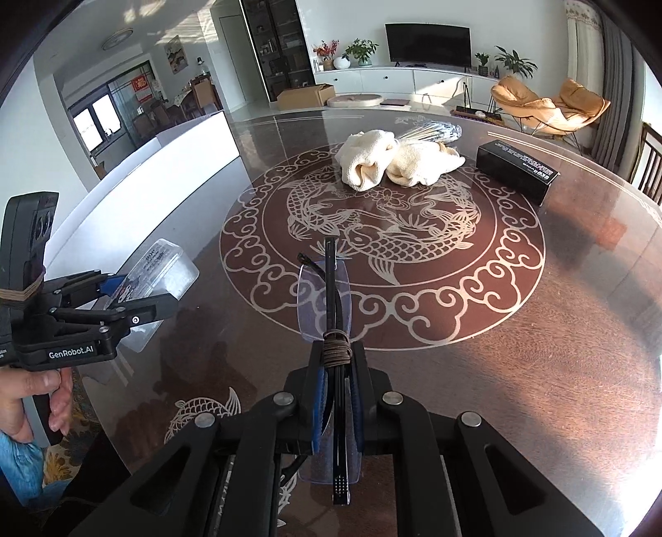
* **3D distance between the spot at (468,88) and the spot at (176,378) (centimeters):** 288
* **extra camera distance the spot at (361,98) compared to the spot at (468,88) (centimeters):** 44
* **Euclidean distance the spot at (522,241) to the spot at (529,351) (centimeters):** 11
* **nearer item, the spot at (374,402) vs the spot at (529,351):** spot at (374,402)
